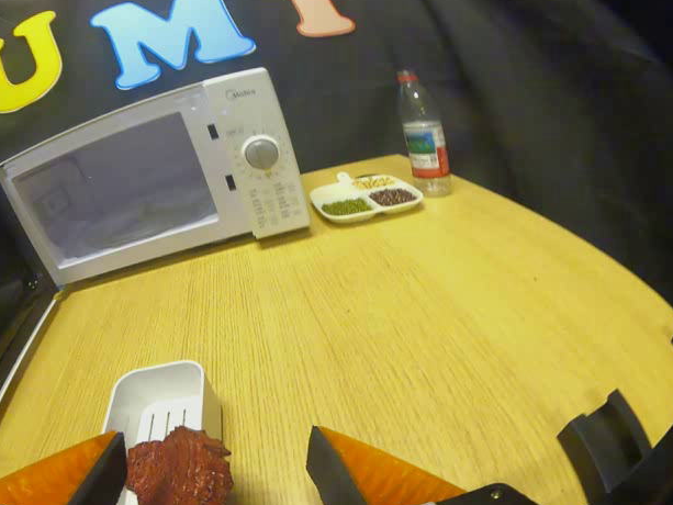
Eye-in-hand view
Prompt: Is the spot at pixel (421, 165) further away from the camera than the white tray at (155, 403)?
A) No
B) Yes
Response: B

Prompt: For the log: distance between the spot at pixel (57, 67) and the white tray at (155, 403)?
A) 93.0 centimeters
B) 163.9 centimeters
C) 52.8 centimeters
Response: A

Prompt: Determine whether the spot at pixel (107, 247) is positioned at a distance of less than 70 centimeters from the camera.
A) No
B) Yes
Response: B

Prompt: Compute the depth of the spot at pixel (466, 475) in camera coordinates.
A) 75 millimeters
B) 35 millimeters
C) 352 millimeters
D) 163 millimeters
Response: D

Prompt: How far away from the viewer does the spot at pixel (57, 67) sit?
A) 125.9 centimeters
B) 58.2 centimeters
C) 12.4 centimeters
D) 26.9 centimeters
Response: B

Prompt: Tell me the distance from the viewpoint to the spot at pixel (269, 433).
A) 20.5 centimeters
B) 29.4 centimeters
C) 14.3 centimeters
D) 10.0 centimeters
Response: A

